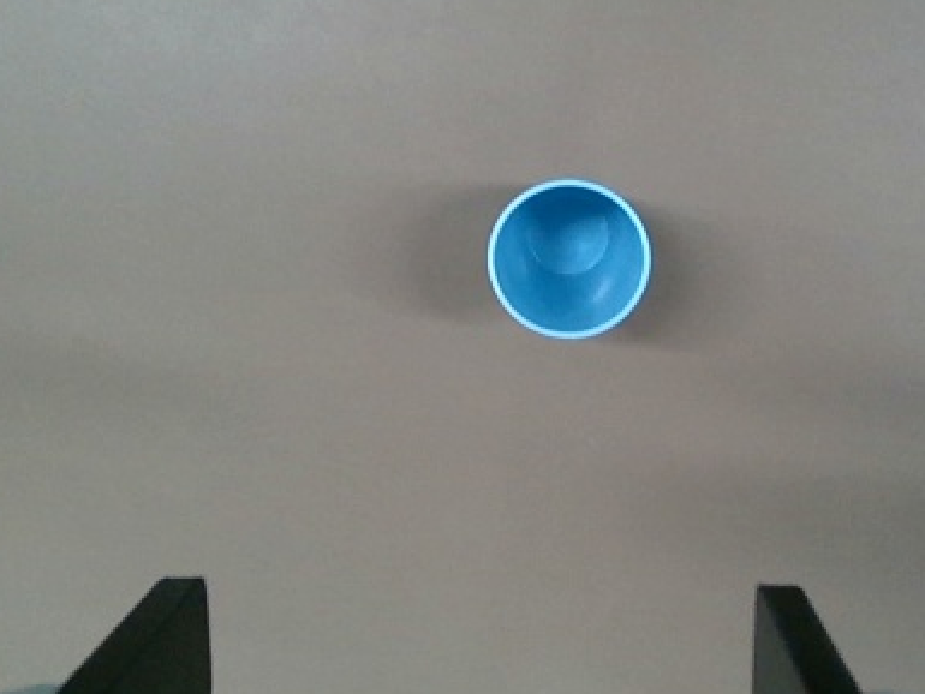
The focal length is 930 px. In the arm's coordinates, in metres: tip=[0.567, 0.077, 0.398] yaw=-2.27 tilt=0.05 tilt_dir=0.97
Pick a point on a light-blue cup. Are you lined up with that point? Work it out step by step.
Light-blue cup: at (570, 250)
Going straight down, the gripper lands at: (558, 292)
Offset right in the picture ≈ 0.006 m
Offset up in the picture ≈ 0.021 m
Picture right, in the arm's axes = (cos(yaw), sin(yaw)) = (cos(-2.27), sin(-2.27)) = (-0.644, -0.765)
Picture up, in the arm's axes = (-sin(yaw), cos(yaw)) = (0.765, -0.644)
Move = offset right × picture right + offset up × picture up = 0.006 × (-0.644, -0.765) + 0.021 × (0.765, -0.644) = (0.012, -0.018) m
New position = tip + move = (0.567, 0.077) + (0.012, -0.018) = (0.579, 0.059) m
Length of the move = √(0.012² + (-0.018)²) = 0.022 m
Lined up (within 0.02 m)? 0.022 ≥ 0.02, so no
